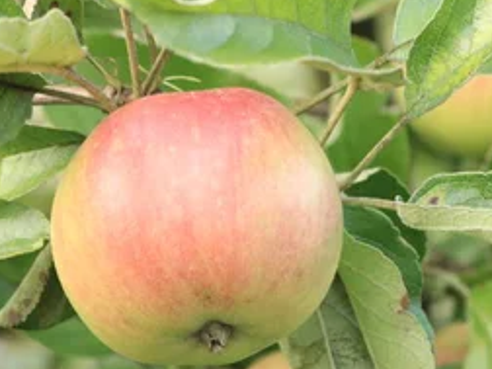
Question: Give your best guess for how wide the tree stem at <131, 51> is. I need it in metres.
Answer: Just about 0.003 m.

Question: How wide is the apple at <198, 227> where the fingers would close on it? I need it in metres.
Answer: 0.071 m wide.

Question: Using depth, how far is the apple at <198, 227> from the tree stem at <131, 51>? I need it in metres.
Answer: Just about 0.062 m.

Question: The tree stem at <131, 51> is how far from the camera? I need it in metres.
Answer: It's 0.585 m away.

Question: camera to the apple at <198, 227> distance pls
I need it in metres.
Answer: Approximately 0.548 m.

